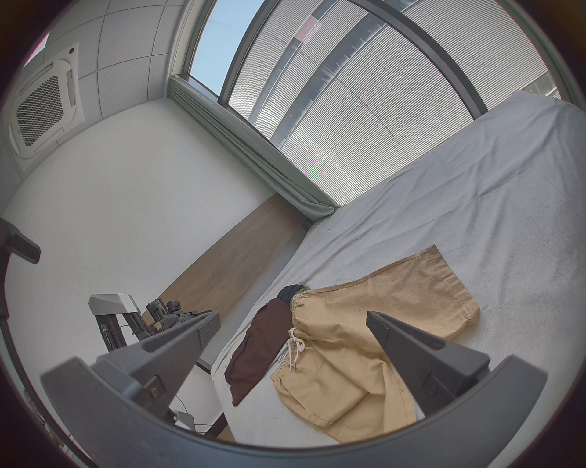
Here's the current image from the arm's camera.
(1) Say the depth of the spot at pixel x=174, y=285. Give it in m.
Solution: It's about 0.822m away.
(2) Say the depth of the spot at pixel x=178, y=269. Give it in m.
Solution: It's about 0.878m away.
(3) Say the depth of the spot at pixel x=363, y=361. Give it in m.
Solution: It's about 0.227m away.
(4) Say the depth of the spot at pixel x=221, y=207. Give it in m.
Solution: It's about 1.193m away.
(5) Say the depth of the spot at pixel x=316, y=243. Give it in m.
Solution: It's about 1.015m away.
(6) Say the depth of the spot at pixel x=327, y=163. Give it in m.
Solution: It's about 1.226m away.
